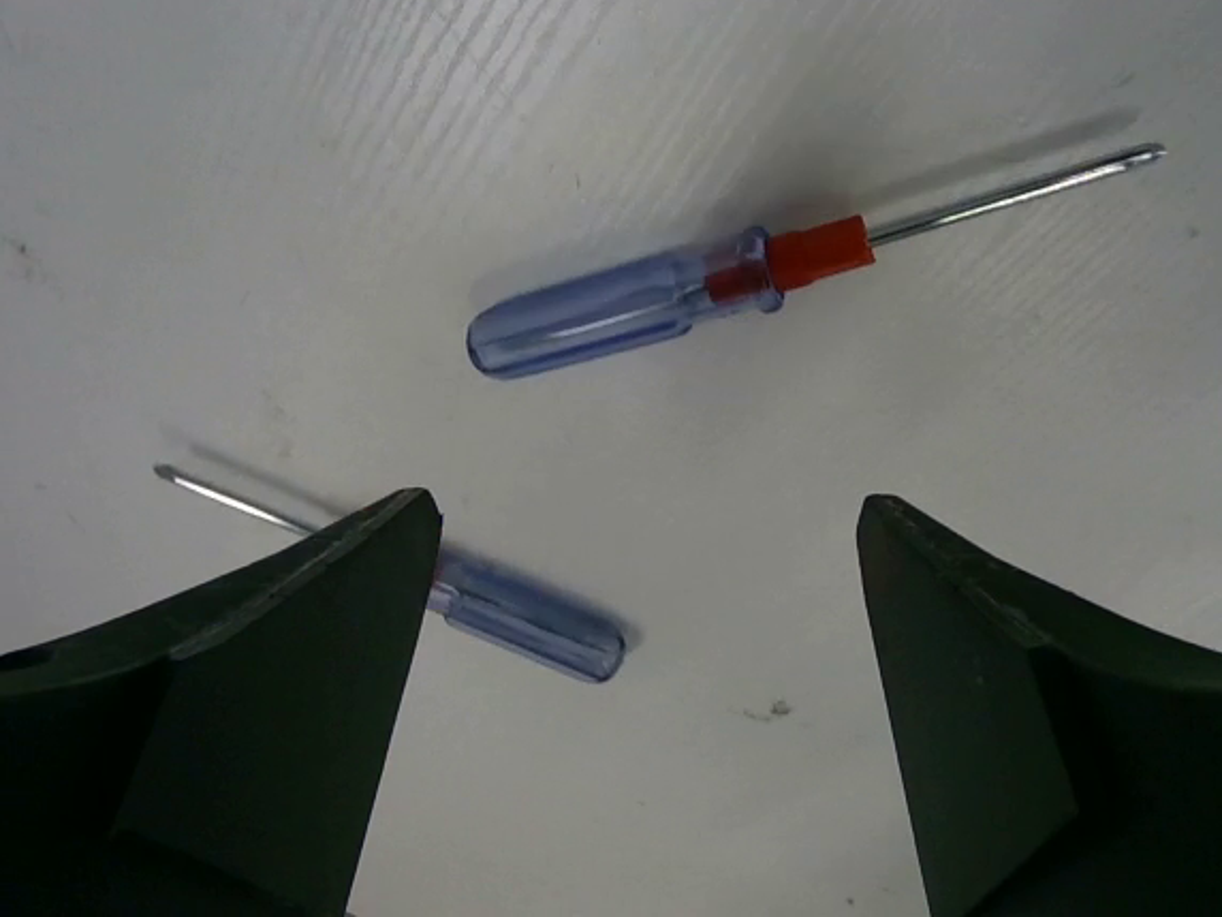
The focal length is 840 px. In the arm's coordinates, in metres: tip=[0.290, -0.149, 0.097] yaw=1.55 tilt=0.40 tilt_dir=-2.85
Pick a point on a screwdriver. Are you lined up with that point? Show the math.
Screwdriver: at (644, 302)
Where the gripper would land: (694, 338)
Gap right in the picture ≈ -0.011 m
Gap up in the picture ≈ 0.013 m
Picture right, in the arm's axes = (cos(yaw), sin(yaw)) = (cos(1.55), sin(1.55)) = (0.021, 1.000)
Picture up, in the arm's axes = (-sin(yaw), cos(yaw)) = (-1.000, 0.021)
Move = gap right × picture right + gap up × picture up = -0.011 × (0.021, 1.000) + 0.013 × (-1.000, 0.021) = (-0.013, -0.011) m
Goal = tip + move = (0.290, -0.149) + (-0.013, -0.011) = (0.277, -0.160) m
Distance to move = √((-0.013)² + (-0.011)²) = 0.017 m
Lined up (within 0.02 m)? 0.017 < 0.02, so yes
